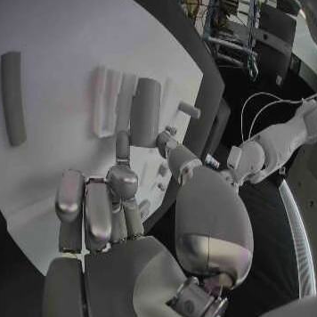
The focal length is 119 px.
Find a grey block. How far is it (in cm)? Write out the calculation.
Location: (145, 111)
Edges: (130, 111), (160, 113)
Apparent span = sqrt((160 - 130)^2 + (113 - 111)^2) = 30 px
True span: about 3.2 cm
Depth = focal length * true span / apparent span = 119 * 3.2 / 30 = 12.7 cm
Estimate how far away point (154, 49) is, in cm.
12.5
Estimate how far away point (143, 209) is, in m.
0.287
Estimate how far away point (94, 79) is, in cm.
9.4
